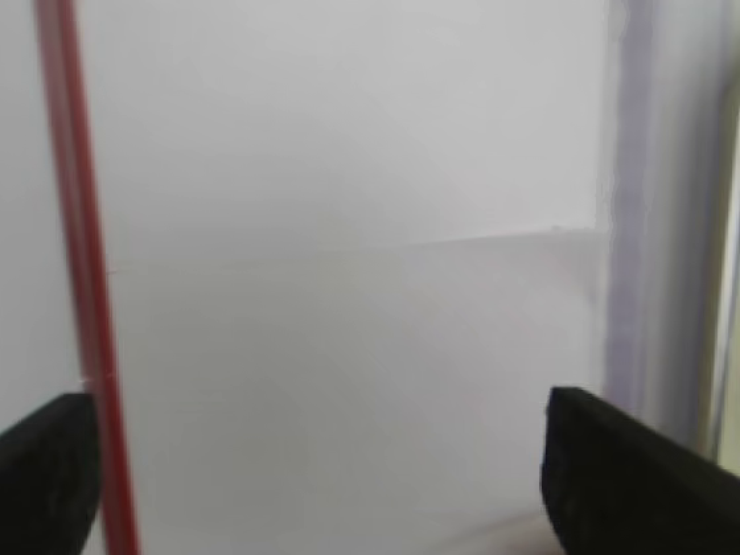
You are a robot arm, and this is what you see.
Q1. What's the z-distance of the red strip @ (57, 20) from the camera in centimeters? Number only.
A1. 18.3

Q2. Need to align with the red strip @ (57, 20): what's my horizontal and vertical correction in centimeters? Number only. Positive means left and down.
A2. (7.3, -7.3)

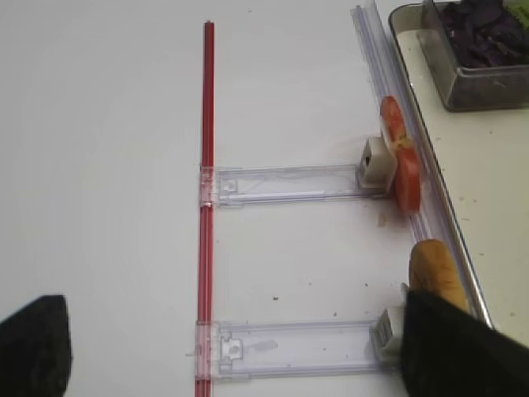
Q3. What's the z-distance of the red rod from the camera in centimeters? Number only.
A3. 35.9

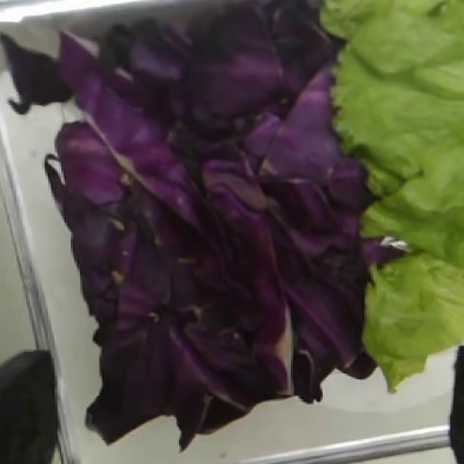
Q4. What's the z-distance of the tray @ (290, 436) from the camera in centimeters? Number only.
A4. 21.0

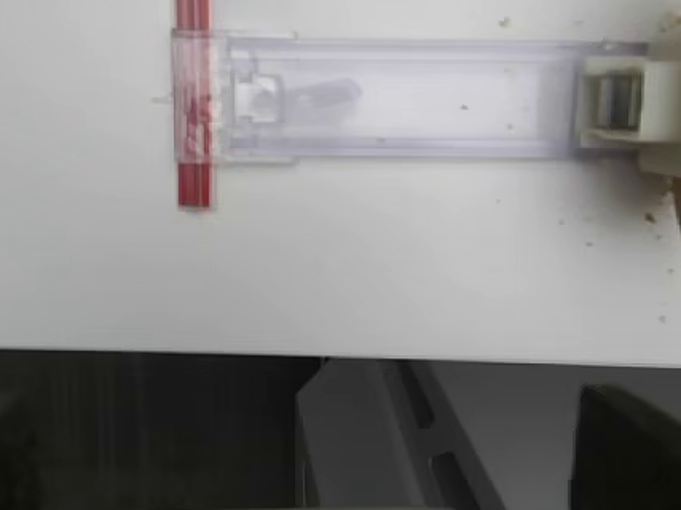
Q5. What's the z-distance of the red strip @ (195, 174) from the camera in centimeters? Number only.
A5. 24.0

